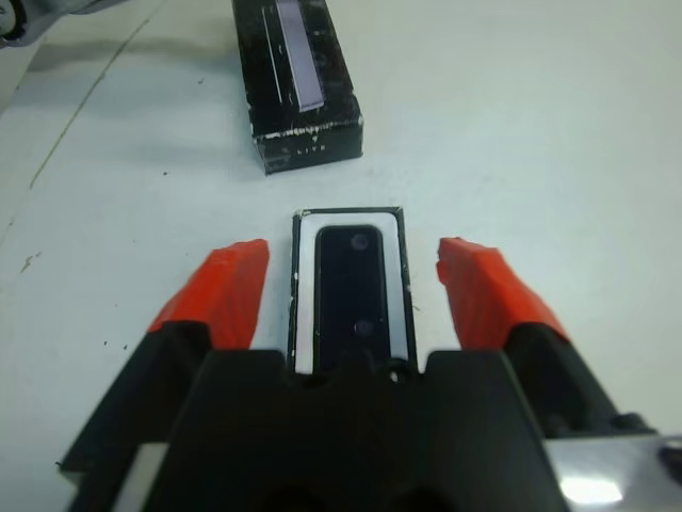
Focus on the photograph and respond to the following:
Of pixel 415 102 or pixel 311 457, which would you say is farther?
pixel 415 102

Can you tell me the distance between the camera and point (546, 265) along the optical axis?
0.515ft

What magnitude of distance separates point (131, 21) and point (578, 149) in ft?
1.005

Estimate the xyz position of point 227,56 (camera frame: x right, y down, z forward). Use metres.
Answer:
(-0.080, -0.143, 0.205)

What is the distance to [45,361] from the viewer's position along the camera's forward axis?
138 mm

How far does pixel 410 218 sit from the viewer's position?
165 millimetres

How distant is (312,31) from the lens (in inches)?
6.88

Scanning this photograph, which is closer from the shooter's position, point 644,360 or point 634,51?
point 644,360

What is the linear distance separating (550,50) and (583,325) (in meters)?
0.187

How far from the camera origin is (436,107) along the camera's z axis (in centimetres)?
19.1

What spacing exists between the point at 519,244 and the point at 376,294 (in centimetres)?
8.5

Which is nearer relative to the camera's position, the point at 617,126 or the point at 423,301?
the point at 423,301

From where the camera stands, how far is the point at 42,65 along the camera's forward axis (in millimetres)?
203

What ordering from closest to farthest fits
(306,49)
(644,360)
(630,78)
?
(644,360)
(306,49)
(630,78)

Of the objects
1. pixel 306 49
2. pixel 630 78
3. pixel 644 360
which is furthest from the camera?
pixel 630 78

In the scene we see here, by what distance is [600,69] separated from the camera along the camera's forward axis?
205 mm

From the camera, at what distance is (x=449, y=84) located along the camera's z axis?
19.8 cm

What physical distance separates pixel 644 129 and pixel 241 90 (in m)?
0.246

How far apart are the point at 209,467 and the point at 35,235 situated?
0.190 m

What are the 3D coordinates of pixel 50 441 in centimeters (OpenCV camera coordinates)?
(-12.4, 6.8, 12.7)

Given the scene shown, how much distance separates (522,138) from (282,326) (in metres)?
0.171

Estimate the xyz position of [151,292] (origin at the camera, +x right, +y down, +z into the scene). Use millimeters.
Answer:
(-94, 8, 150)

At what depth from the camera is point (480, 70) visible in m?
0.202
